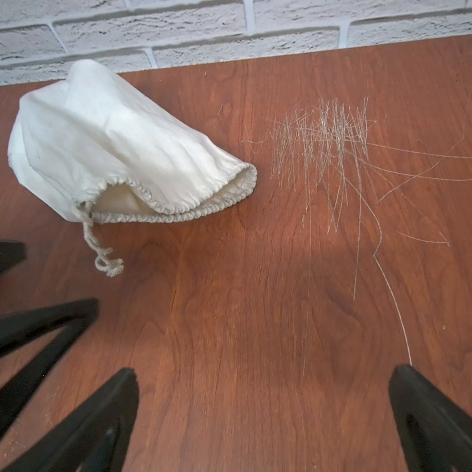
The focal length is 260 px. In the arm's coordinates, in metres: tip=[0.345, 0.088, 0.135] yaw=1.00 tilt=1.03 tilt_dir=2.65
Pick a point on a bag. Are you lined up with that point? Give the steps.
Bag: at (114, 135)
Where the gripper would land if it went straight down: (289, 397)
Error right in the image ≈ -0.160 m
Error up in the image ≈ 0.204 m
Image right, in the arm's axes = (cos(yaw), sin(yaw)) = (cos(1.00), sin(1.00)) = (0.540, 0.841)
Image up, in the arm's axes = (-sin(yaw), cos(yaw)) = (-0.841, 0.540)
Move = error right * image right + error up * image up = -0.160 * (0.540, 0.841) + 0.204 * (-0.841, 0.540) = (-0.258, -0.024) m
New position = tip + move = (0.345, 0.088) + (-0.258, -0.024) = (0.087, 0.064) m
Distance to move = sqrt((-0.258)^2 + (-0.024)^2) = 0.259 m
Lined up (within 0.02 m)? 0.259 >= 0.02, so no
